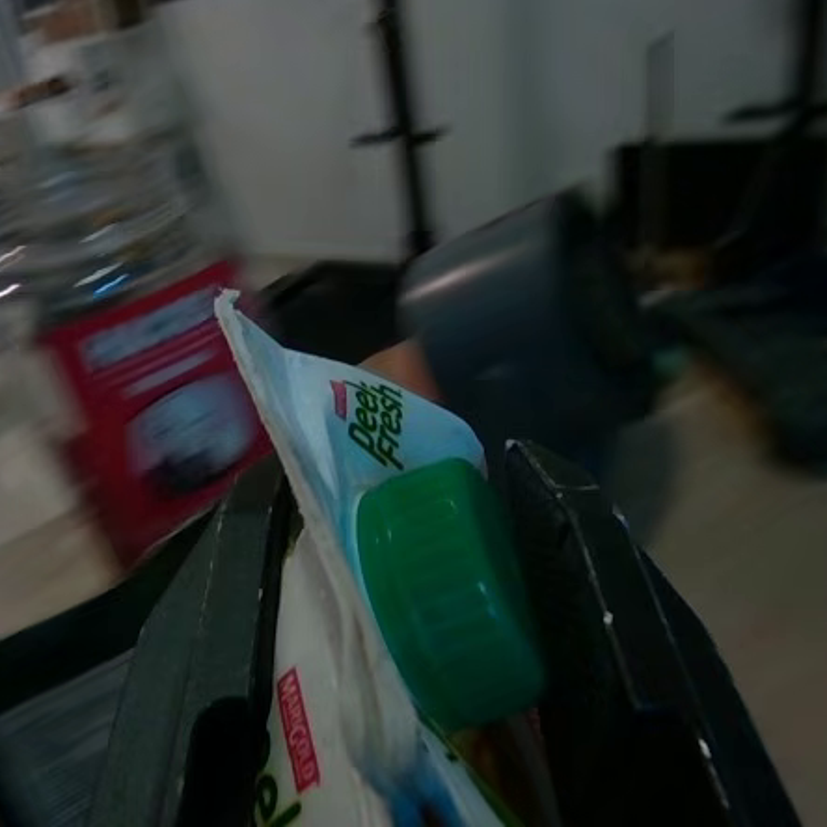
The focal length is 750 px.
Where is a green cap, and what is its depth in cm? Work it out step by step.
Pixel: (440, 570)
Opposite edges: (415, 470), (478, 723)
Apparent size = √((478 − 415)² + (723 − 470)²) = 261 px
Actual size ≈ 2.7 cm
Distance from the camera = focal length × actual size ÷ apparent size = 750 × 2.7 ÷ 261 = 7.8 cm
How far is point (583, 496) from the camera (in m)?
0.083
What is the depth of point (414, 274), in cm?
45.9
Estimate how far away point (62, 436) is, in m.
0.345
